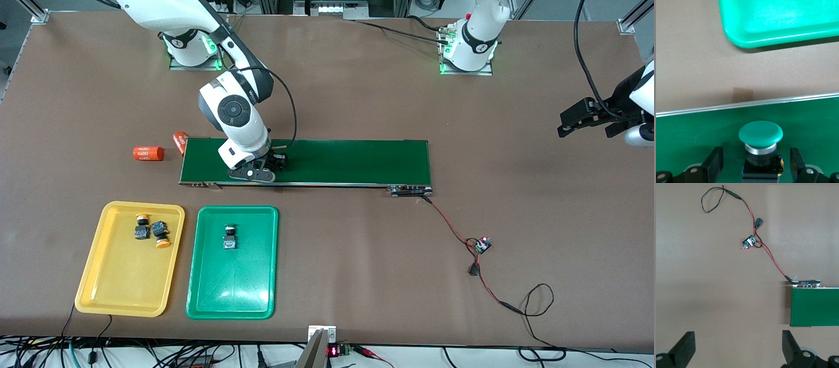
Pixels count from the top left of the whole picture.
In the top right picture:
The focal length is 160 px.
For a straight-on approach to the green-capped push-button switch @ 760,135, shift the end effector 4 millimeters to the right and 32 millimeters up.
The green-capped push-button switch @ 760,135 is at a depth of 131 millimeters.
